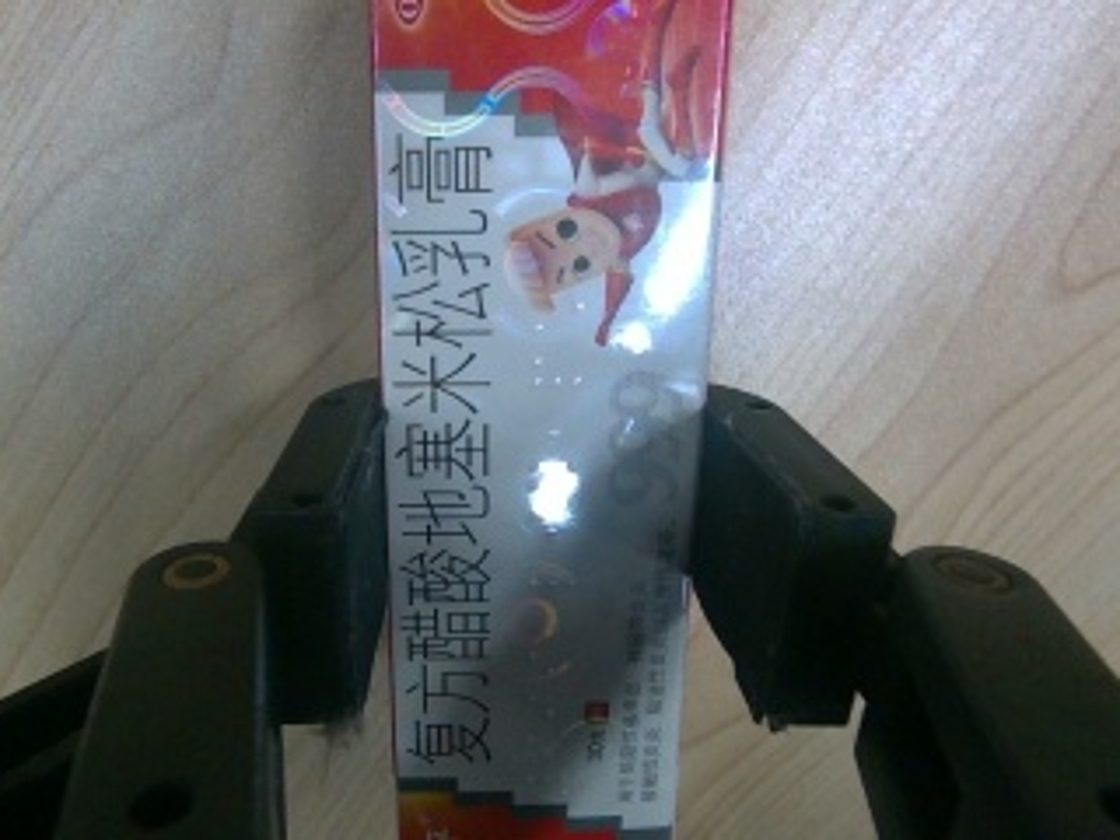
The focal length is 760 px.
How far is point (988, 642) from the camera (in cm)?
6.0
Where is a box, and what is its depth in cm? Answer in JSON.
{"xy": [547, 99], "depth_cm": 7.4}
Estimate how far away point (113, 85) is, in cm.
10.2
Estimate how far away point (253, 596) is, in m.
0.068
